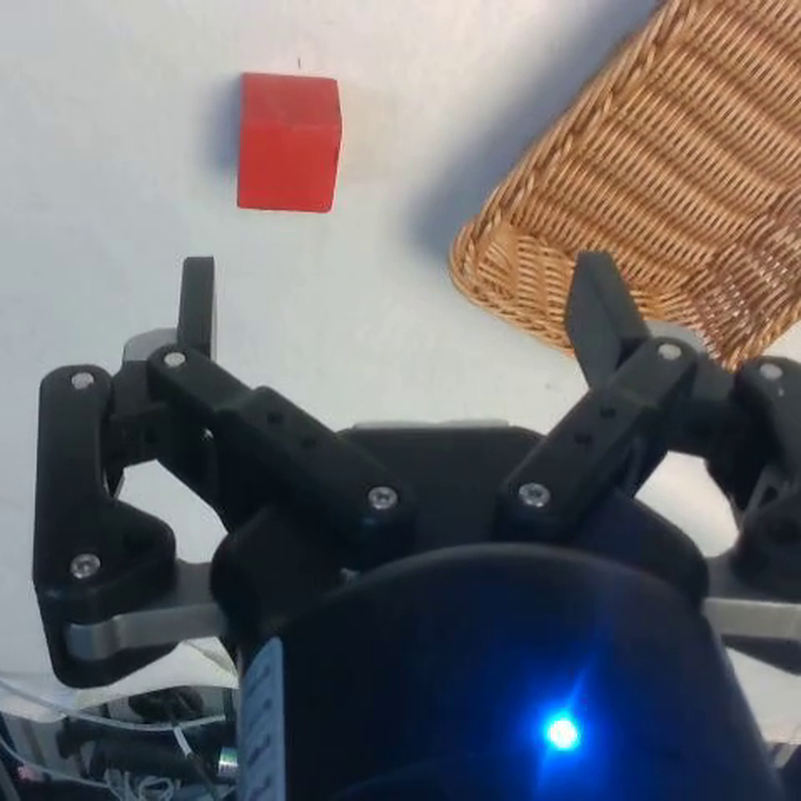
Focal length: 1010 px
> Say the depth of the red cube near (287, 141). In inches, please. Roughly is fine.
About 19 inches
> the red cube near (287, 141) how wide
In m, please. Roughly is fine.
About 0.05 metres
